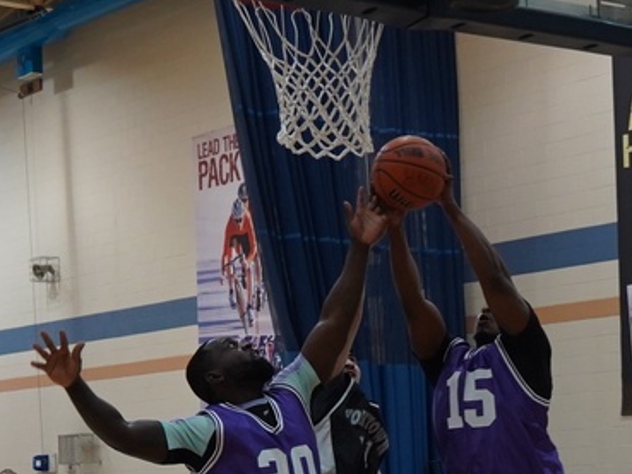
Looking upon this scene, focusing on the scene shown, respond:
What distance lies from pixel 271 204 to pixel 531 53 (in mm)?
2596

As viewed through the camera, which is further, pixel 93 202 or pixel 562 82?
pixel 93 202

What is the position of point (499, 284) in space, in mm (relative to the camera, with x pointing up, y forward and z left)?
(-157, 4882, -598)

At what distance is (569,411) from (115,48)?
7.24m

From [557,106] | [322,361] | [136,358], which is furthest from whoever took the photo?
[136,358]

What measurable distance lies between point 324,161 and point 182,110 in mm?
4055

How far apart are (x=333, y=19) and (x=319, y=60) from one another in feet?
1.25

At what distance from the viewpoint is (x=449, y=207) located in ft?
16.5

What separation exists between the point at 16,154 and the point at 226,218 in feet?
13.5

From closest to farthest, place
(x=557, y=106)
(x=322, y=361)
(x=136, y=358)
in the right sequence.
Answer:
(x=322, y=361)
(x=557, y=106)
(x=136, y=358)

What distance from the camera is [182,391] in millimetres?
15339

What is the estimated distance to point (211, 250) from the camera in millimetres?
15217

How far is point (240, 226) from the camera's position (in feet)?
49.0

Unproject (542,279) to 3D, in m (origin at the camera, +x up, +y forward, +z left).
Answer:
(-0.35, 12.25, -1.85)

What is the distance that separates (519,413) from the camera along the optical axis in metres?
4.96

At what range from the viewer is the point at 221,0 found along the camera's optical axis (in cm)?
1171

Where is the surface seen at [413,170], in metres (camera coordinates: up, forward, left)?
(0.23, 5.08, -0.33)

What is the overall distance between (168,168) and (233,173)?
3.80 feet

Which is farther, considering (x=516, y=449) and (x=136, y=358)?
(x=136, y=358)

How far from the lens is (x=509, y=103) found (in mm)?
12679

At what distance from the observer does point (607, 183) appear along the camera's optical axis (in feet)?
38.7

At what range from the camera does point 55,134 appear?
1741 centimetres

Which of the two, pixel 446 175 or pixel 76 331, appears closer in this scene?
pixel 446 175
